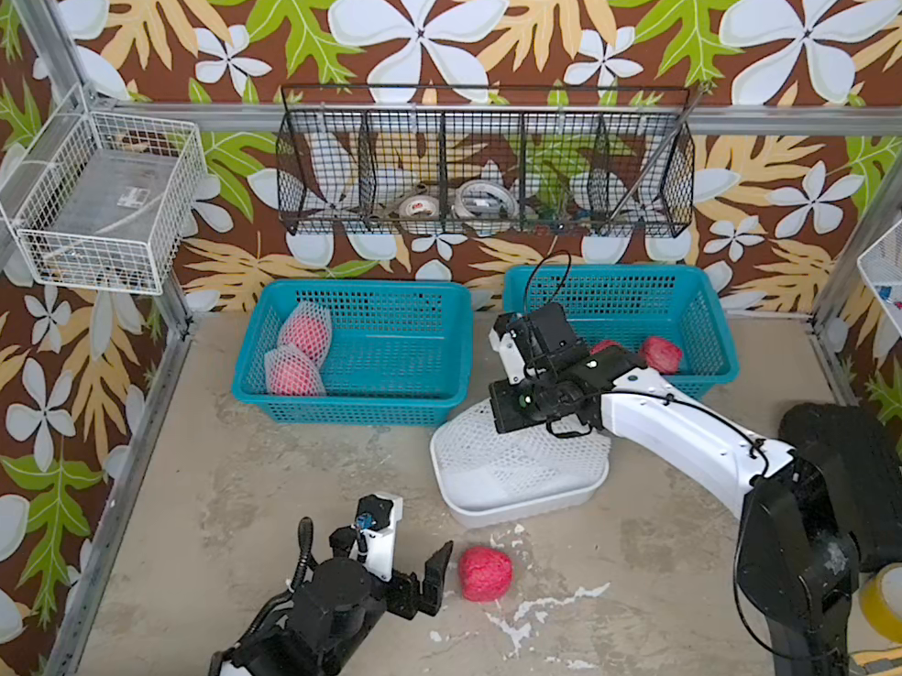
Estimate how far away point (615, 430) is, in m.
0.671
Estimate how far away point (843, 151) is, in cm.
101.9
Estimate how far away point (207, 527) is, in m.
0.967
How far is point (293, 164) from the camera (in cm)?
98.2
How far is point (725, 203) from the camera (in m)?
1.085
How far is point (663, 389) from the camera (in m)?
0.643
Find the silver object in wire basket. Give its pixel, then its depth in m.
(486, 201), 0.987 m
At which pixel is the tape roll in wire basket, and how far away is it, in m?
(413, 207), 0.980 m
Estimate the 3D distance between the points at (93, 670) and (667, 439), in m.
0.759
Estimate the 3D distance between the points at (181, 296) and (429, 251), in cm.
46.9
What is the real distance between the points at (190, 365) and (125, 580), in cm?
39.4
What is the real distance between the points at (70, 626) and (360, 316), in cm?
63.1
